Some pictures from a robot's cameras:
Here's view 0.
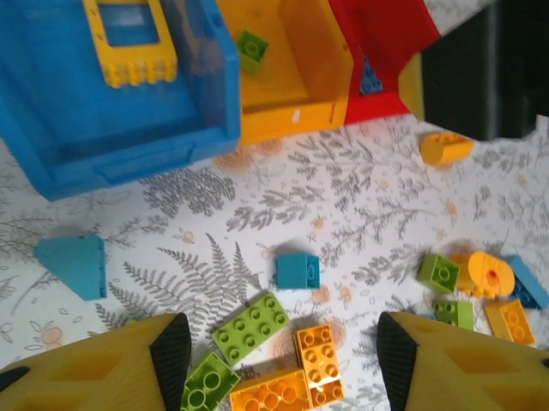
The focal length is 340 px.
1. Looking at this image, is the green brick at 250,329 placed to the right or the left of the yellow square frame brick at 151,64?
right
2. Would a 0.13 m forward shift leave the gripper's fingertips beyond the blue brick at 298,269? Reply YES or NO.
NO
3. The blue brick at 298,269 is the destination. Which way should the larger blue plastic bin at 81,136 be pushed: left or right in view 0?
right
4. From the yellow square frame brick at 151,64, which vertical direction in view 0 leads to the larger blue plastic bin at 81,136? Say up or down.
down
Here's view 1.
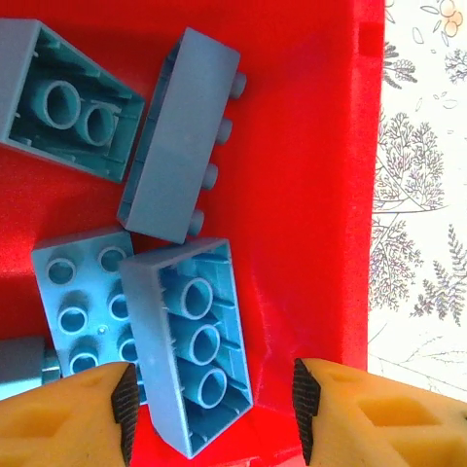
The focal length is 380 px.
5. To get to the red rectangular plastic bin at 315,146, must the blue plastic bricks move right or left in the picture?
right
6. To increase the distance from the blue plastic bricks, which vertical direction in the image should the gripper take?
down
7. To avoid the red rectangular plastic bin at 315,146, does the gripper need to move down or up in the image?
down
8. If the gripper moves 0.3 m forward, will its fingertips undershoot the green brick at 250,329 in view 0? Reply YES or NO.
NO
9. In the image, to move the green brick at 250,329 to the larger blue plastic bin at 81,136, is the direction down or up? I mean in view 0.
up
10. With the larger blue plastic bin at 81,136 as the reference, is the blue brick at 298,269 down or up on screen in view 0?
down
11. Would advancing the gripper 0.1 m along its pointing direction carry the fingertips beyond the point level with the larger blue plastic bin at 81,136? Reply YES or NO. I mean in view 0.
NO
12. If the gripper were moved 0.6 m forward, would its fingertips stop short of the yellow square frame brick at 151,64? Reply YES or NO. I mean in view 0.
NO
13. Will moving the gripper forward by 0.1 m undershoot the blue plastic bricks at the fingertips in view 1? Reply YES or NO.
NO
